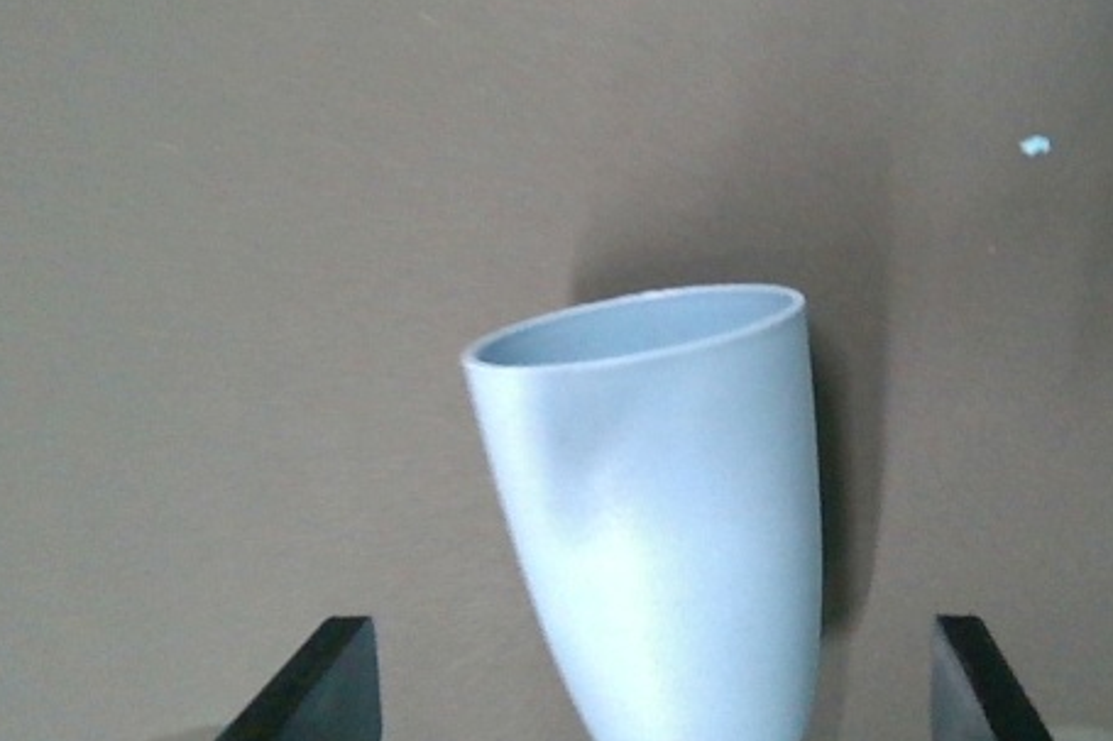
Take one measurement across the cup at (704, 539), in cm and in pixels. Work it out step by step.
Physical size ≈ 7.8 cm
Edges: (519, 558), (821, 528)
Apparent size = sqrt((821 - 519)^2 + (558 - 528)^2) = 303 px
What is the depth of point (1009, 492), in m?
0.260
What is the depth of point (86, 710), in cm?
29.2
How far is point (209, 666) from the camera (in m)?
0.287
